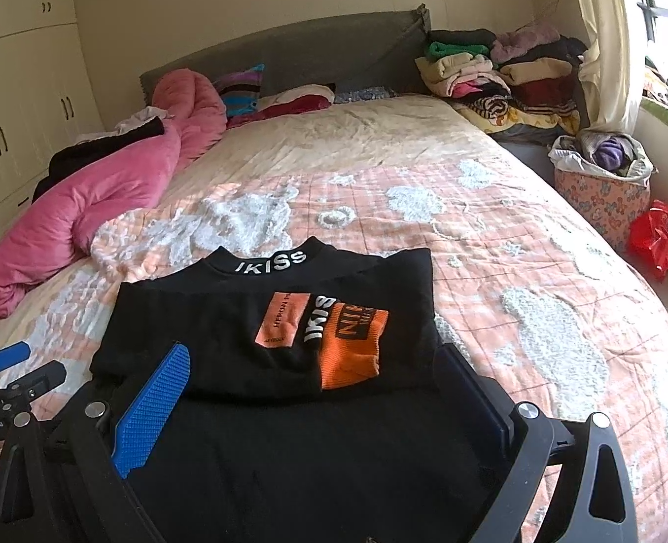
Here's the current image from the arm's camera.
The camera sees the black shirt at pixel (265, 333) at a depth of 28.2 cm.
From the lens, the bed at pixel (536, 283) is about 29.1 cm away.
In this image, the depth of the spot at (277, 337) is roughly 27.5 cm.
Along the camera's viewing axis, the spot at (243, 182) is 69.3 cm out.
